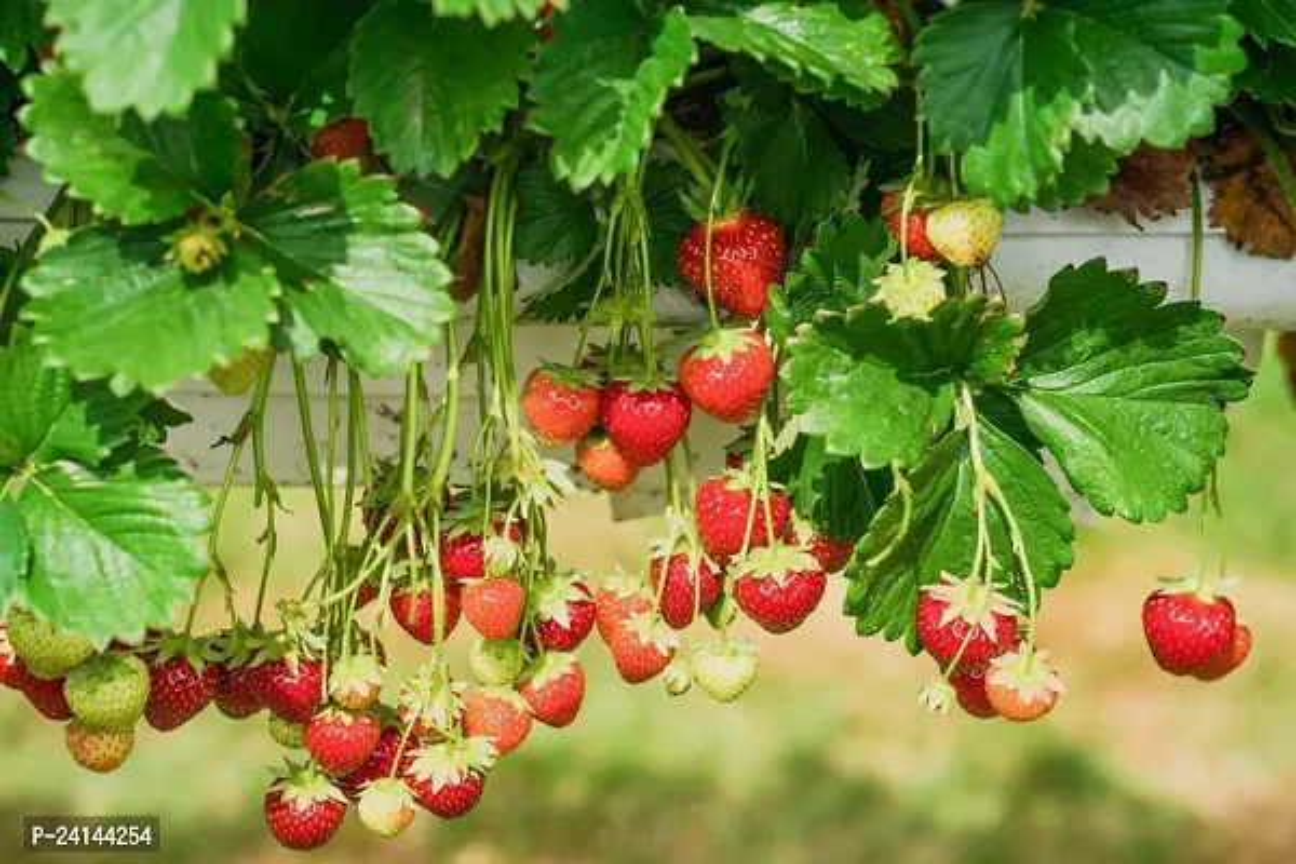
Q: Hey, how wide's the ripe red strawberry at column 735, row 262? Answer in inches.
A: It measures about 1.3 inches.
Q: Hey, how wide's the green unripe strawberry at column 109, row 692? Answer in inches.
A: It measures about 1.0 inches.
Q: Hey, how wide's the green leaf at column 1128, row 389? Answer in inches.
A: It measures about 3.2 inches.
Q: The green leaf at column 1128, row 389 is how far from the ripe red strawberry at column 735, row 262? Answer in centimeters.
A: The distance is about 12.8 centimeters.
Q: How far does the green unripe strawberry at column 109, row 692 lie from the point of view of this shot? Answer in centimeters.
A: Approximately 91.6 centimeters.
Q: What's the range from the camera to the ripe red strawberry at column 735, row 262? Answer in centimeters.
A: 91.9 centimeters or so.
